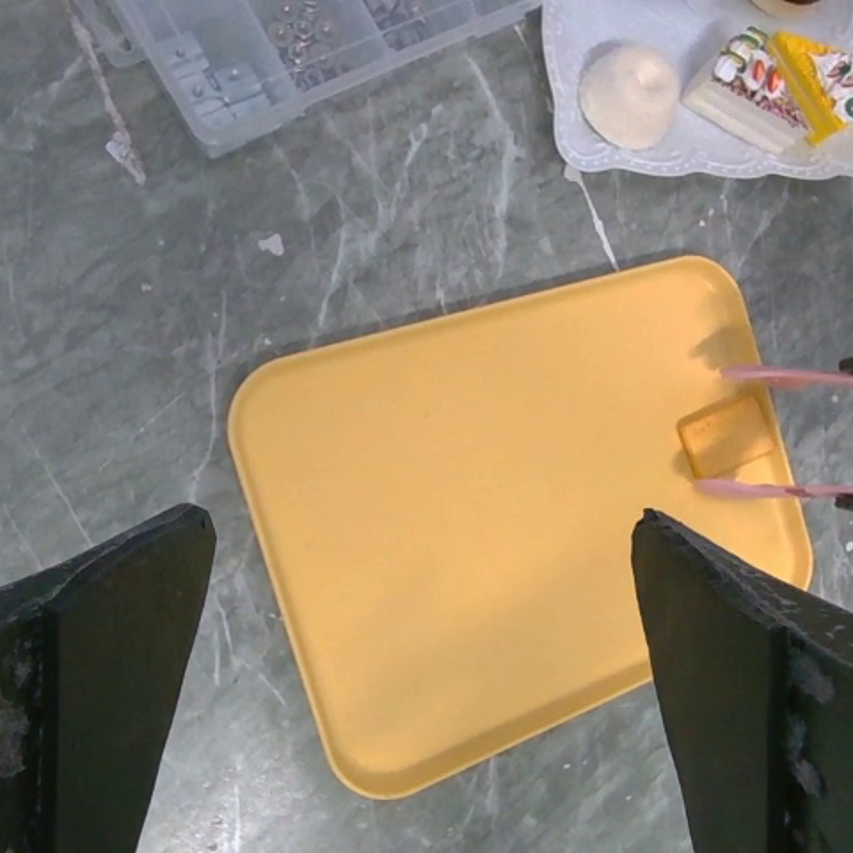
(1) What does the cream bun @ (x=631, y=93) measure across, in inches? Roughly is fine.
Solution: 2 inches
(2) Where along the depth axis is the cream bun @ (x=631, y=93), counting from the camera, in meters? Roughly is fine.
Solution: 0.42 meters
